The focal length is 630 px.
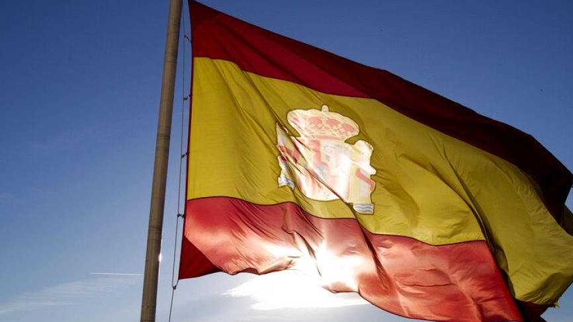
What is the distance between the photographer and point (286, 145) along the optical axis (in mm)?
9191

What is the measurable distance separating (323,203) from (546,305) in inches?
141

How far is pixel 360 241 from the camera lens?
916 centimetres

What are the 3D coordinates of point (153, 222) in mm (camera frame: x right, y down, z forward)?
(-1537, 715, 7422)

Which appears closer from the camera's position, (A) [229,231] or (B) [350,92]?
(A) [229,231]

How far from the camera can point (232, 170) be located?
865 cm

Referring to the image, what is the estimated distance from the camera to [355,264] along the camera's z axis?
9079mm

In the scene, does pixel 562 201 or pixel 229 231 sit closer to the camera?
pixel 229 231

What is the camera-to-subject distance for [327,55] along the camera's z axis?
10.0 metres

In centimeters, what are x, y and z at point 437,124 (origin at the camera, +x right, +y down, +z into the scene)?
(244, -59, 1017)

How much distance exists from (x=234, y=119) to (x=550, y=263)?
202 inches

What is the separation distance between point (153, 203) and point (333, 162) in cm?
302

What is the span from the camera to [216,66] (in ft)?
30.2

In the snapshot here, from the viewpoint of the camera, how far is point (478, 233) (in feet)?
30.4

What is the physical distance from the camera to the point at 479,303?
29.1ft

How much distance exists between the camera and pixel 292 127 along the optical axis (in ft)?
30.9

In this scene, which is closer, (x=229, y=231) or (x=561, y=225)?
(x=229, y=231)

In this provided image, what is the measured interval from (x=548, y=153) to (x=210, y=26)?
5.86m

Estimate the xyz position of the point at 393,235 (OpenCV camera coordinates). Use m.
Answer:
(1.57, 1.09, 9.20)

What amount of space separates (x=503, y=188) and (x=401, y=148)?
69.6 inches

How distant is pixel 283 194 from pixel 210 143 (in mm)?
1241
